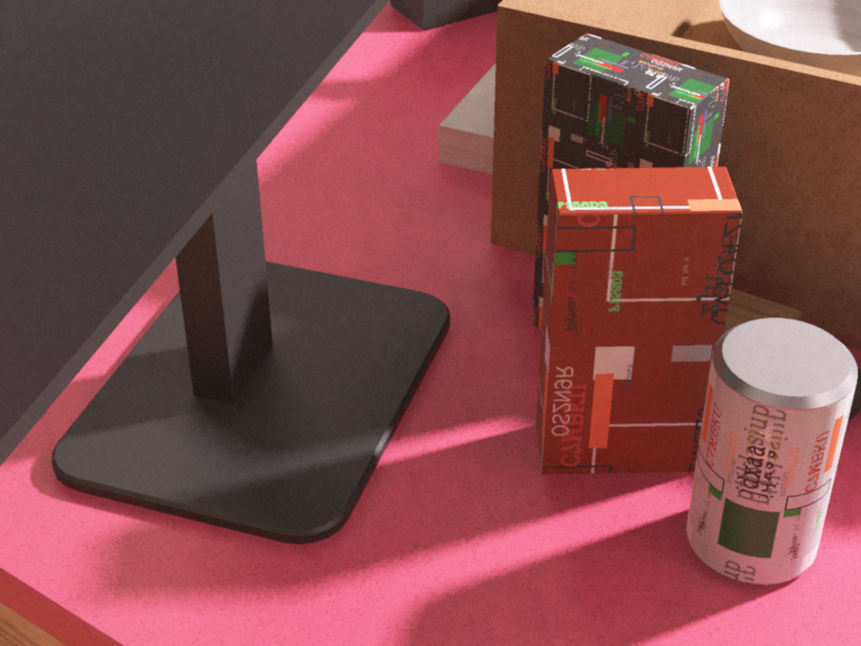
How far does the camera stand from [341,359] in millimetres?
838

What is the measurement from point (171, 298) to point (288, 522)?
0.23m

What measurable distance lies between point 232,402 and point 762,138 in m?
0.34

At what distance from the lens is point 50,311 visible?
0.57 metres

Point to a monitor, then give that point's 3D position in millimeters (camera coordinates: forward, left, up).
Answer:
[117,208], at (610, 133, 49)

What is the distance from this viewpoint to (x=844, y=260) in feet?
2.73

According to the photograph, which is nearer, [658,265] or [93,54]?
[93,54]

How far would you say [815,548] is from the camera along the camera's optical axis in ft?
2.32

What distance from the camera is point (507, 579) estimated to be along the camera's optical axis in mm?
714

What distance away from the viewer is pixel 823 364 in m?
0.66

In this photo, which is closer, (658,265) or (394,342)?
(658,265)

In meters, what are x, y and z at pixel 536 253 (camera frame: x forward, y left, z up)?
(0.846, -0.063, 0.041)

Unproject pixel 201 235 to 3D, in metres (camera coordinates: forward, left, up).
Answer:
(0.740, 0.118, 0.045)

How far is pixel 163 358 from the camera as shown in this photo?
0.84 metres

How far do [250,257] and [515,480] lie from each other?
18.9 centimetres

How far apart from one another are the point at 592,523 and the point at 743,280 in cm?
21.1

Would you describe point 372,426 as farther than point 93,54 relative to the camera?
Yes

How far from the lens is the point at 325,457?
77.1 centimetres
